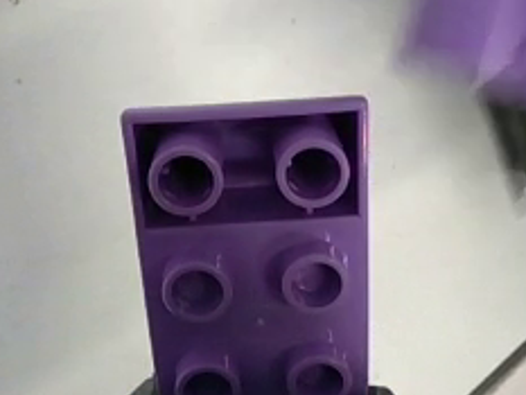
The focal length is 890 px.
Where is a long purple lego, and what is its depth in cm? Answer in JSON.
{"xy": [249, 195], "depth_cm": 11.9}
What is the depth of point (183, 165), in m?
0.116
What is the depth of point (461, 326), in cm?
46.7
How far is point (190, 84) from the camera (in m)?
0.299
